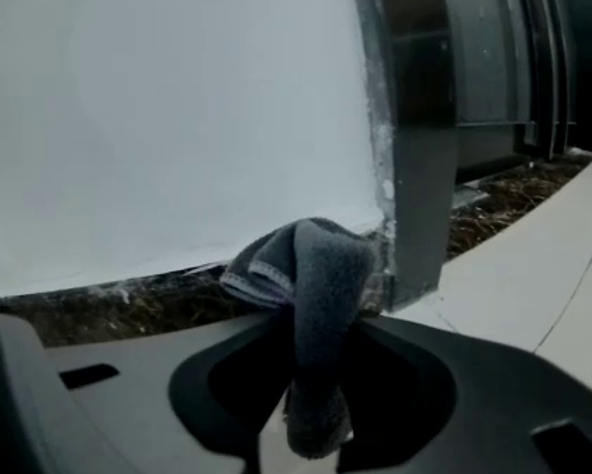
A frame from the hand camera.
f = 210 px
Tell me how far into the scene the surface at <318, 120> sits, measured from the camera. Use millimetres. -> Somewhere near 144 mm.
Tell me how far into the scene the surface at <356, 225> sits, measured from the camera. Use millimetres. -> Somewhere near 178 mm.
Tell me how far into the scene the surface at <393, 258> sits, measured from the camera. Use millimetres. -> Somewhere near 194 mm.
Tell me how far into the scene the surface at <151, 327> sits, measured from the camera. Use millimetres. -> Somewhere near 178 mm.
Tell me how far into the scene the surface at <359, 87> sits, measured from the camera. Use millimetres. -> Somewhere near 137 mm.
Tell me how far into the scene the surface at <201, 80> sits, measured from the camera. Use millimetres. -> Somewhere near 115 mm.
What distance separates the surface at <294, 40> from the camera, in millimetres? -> I'd estimate 111 mm.
